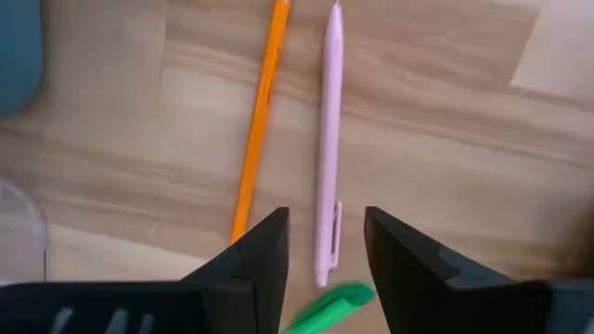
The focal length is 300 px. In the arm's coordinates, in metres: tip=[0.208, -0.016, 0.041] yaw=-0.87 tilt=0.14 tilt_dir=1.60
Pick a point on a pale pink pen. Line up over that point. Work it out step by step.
Pale pink pen: pixel (330, 139)
Going straight down, the gripper lands at: (334, 174)
Error right in the picture ≈ -0.002 m
Error up in the picture ≈ 0.019 m
Picture right, in the arm's axes = (cos(yaw), sin(yaw)) = (cos(-0.87), sin(-0.87)) = (0.645, -0.764)
Picture up, in the arm's axes = (-sin(yaw), cos(yaw)) = (0.764, 0.645)
Move = error right × picture right + error up × picture up = -0.002 × (0.645, -0.764) + 0.019 × (0.764, 0.645) = (0.013, 0.014) m
New position = tip + move = (0.208, -0.016) + (0.013, 0.014) = (0.221, -0.002) m
Distance to move = √(0.013² + 0.014²) = 0.019 m
Lined up to begin with (within 0.02 m)? 0.019 < 0.02, so yes
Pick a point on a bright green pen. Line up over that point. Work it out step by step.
Bright green pen: pixel (335, 301)
Going straight down, the gripper lands at: (334, 174)
Error right in the picture ≈ 0.003 m
Error up in the picture ≈ -0.077 m
Picture right, in the arm's axes = (cos(yaw), sin(yaw)) = (cos(-0.87), sin(-0.87)) = (0.645, -0.764)
Picture up, in the arm's axes = (-sin(yaw), cos(yaw)) = (0.764, 0.645)
Move = error right × picture right + error up × picture up = 0.003 × (0.645, -0.764) + (-0.077) × (0.764, 0.645) = (-0.057, -0.052) m
New position = tip + move = (0.208, -0.016) + (-0.057, -0.052) = (0.151, -0.068) m
Distance to move = √((-0.057)² + (-0.052)²) = 0.077 m
Lined up to begin with (within 0.02 m)? 0.077 ≥ 0.02, so no
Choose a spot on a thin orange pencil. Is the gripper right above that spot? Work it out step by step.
Thin orange pencil: pixel (260, 110)
Going straight down, the gripper lands at: (334, 174)
Error right in the picture ≈ -0.038 m
Error up in the picture ≈ 0.034 m
Picture right, in the arm's axes = (cos(yaw), sin(yaw)) = (cos(-0.87), sin(-0.87)) = (0.645, -0.764)
Picture up, in the arm's axes = (-sin(yaw), cos(yaw)) = (0.764, 0.645)
Move = error right × picture right + error up × picture up = -0.038 × (0.645, -0.764) + 0.034 × (0.764, 0.645) = (0.001, 0.051) m
New position = tip + move = (0.208, -0.016) + (0.001, 0.051) = (0.209, 0.035) m
Distance to move = √(0.001² + 0.051²) = 0.051 m
Lined up (within 0.02 m)? 0.051 ≥ 0.02, so no
